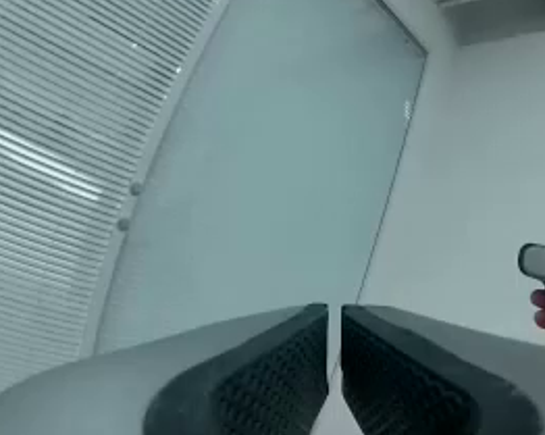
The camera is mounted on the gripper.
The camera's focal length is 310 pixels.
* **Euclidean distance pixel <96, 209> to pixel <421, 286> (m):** 1.37
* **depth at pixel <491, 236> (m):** 1.24
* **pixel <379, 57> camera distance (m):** 1.31
